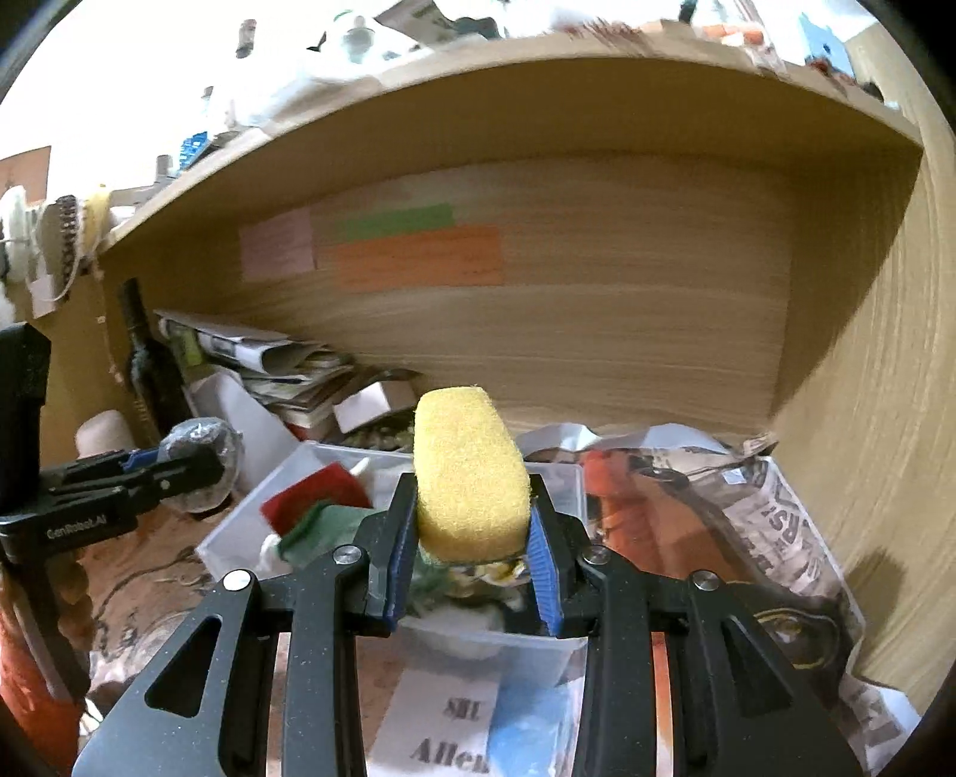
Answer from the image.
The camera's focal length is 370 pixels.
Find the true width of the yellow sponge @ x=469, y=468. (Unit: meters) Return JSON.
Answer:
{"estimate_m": 0.035}
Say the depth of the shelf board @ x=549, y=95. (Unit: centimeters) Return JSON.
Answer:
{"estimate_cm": 14.9}
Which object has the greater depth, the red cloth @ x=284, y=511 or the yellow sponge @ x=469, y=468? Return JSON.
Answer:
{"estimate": "red cloth"}
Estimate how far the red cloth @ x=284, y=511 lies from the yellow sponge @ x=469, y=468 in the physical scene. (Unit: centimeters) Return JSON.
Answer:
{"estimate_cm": 19.7}
